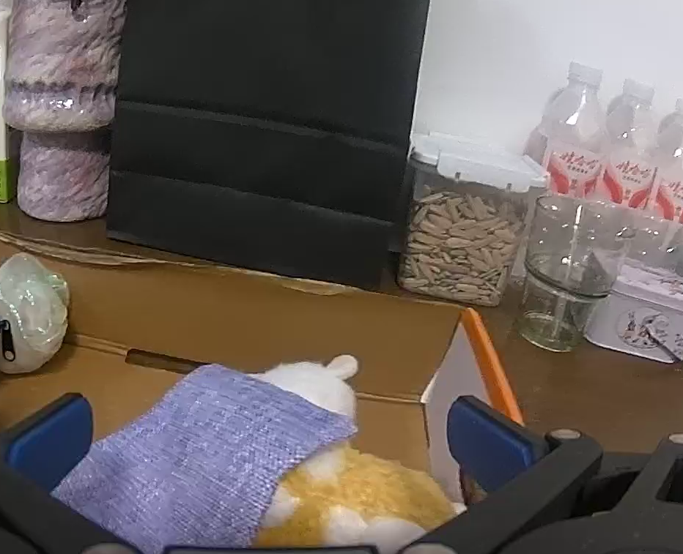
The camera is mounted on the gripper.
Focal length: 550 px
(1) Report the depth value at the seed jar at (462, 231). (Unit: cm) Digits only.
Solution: 43.8
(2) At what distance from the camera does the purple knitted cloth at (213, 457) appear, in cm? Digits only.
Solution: 18.6
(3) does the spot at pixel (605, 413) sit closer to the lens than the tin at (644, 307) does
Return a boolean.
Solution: true
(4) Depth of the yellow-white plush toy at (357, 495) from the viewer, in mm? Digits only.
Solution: 184
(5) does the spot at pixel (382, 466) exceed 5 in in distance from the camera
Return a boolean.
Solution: true
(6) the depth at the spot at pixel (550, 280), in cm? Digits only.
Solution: 42.1
